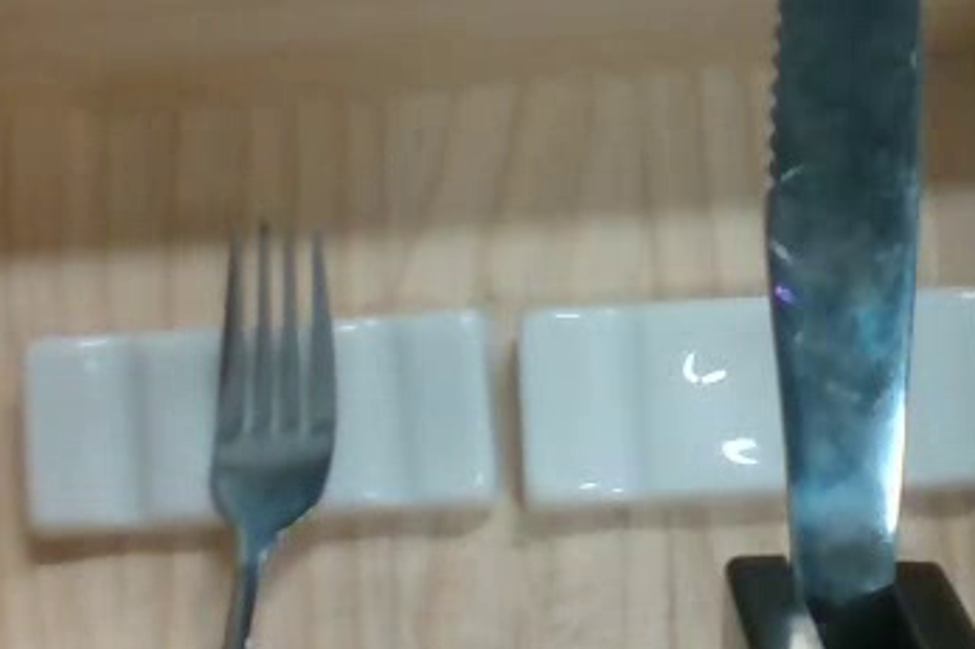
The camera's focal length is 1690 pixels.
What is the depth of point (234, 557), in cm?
39.6
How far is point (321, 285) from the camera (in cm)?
38.4
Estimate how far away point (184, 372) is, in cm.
38.7
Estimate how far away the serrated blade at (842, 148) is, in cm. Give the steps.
Physical span ~ 1.5 cm
Opposite edges: (772, 147), (918, 151)
Apparent span = sqrt((918 - 772)**2 + (151 - 147)**2) = 146 px
Depth = focal length * physical span / apparent span = 1690 * 1.5 / 146 = 17.4 cm
